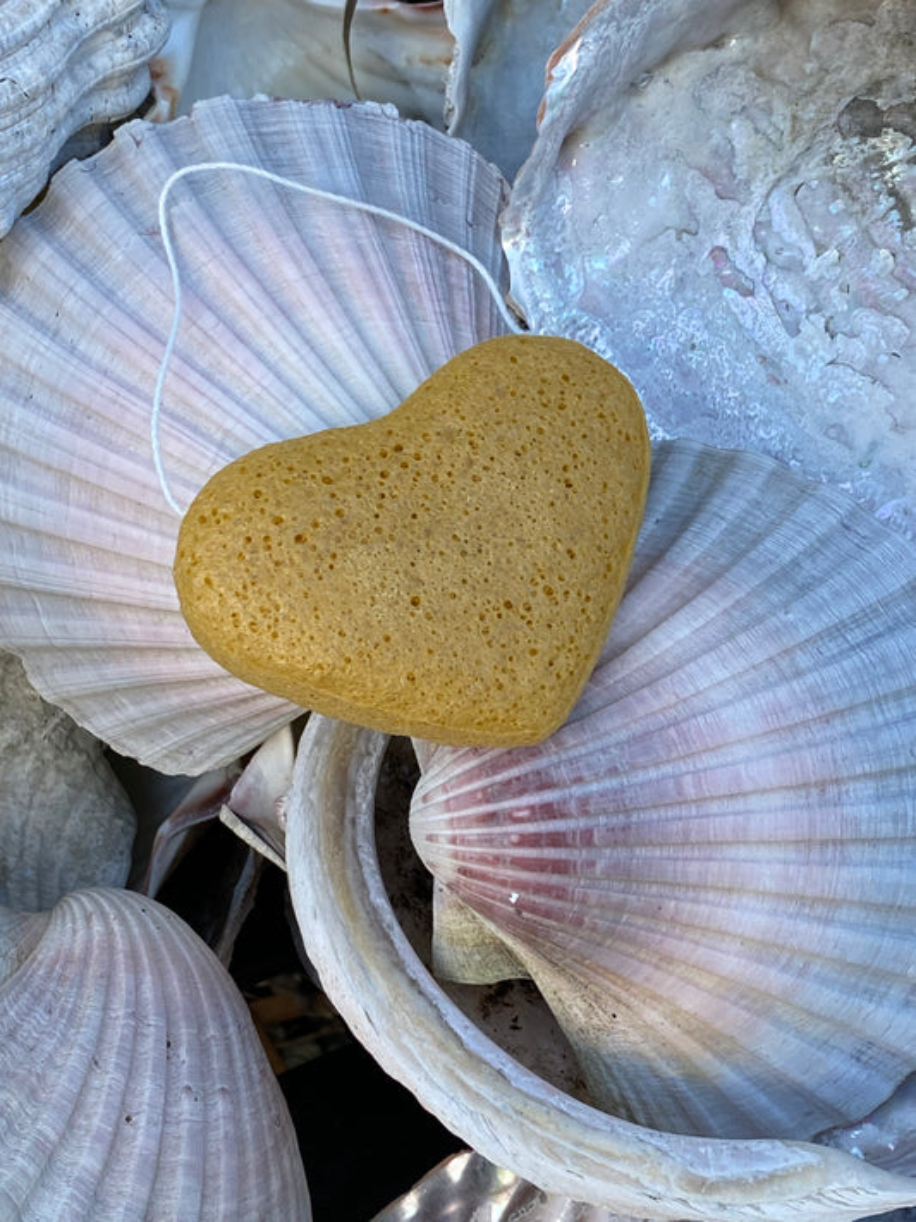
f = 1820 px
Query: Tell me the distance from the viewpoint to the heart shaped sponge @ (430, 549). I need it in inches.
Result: 12.1
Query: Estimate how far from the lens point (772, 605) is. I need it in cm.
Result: 35.2
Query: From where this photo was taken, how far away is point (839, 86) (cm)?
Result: 41.5
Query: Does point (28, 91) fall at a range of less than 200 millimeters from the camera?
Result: No
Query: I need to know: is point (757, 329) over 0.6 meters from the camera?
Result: No
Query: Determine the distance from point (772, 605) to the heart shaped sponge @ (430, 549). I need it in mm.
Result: 80
